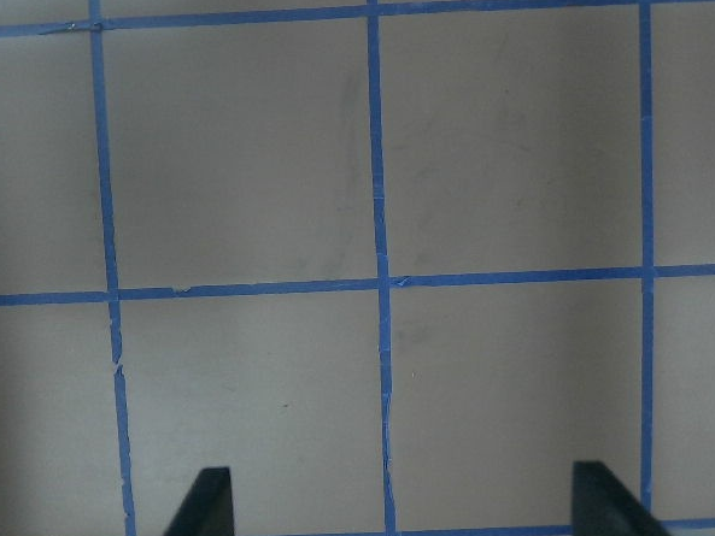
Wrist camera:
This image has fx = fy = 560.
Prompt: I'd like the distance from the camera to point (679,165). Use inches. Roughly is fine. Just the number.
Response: 19

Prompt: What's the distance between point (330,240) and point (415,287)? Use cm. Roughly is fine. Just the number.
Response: 9

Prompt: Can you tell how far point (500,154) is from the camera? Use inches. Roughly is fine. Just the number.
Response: 19

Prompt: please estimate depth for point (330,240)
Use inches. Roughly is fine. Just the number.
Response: 20

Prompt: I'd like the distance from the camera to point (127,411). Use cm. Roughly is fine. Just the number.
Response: 51

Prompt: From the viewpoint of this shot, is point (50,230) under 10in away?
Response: no

